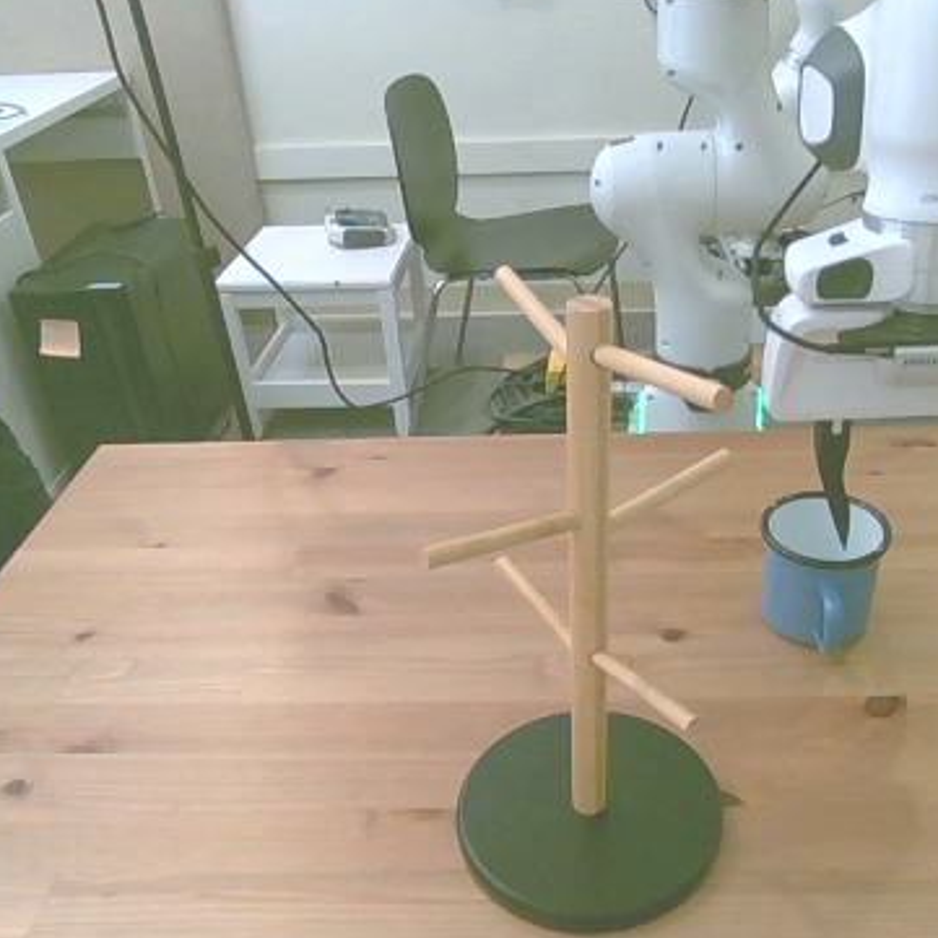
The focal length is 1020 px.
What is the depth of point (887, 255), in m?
0.570
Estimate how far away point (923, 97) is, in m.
0.529
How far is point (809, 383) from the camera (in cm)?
62.8
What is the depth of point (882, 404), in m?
0.630
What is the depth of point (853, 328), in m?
0.609
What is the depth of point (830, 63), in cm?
59.4
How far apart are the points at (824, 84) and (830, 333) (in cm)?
14.5
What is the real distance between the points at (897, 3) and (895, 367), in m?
0.200
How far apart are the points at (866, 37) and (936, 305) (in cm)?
15.6
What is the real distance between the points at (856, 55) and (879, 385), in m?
0.189
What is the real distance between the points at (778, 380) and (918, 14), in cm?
20.9
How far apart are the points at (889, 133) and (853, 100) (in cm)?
4.5
